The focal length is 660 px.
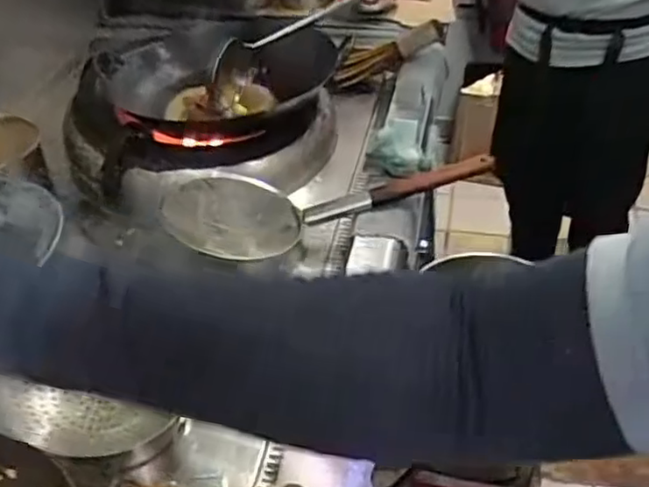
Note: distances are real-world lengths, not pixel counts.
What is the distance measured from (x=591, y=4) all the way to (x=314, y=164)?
580mm

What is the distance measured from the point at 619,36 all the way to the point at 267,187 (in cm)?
72.5

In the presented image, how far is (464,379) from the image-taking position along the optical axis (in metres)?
0.338

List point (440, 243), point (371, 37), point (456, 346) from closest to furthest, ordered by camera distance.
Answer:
point (456, 346), point (371, 37), point (440, 243)

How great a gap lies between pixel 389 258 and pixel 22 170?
2.352 ft

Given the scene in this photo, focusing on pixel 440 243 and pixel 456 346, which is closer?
pixel 456 346

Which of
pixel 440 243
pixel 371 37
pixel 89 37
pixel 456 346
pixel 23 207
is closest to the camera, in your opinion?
pixel 456 346

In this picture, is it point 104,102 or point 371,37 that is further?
point 371,37

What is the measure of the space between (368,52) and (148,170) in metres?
0.599

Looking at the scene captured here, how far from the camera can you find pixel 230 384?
1.080 feet

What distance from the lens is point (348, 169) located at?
1326 mm

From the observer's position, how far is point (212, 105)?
133.0cm

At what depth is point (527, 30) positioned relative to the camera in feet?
4.575

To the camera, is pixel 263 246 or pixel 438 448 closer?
pixel 438 448

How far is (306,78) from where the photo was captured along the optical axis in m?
1.490

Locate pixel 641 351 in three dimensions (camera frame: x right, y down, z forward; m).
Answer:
(0.126, 0.043, 0.270)

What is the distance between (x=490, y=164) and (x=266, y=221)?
0.391m

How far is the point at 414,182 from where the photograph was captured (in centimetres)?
113.4

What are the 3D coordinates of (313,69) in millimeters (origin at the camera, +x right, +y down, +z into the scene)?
(-25, -383, 1482)

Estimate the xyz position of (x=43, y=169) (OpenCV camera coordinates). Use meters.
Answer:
(-0.550, -0.145, 1.277)

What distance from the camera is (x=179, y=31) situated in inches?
67.42

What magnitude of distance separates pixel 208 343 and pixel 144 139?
0.958 metres

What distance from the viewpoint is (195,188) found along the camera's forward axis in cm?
116.4
